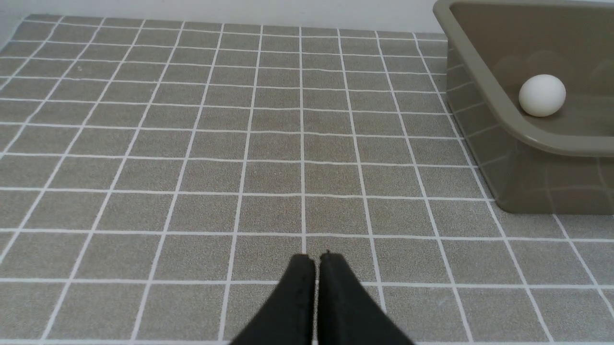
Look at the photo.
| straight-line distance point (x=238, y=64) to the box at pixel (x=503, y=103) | 11.5 inches |
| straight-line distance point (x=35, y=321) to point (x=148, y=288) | 2.4 inches |
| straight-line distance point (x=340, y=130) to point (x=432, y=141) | 3.4 inches |
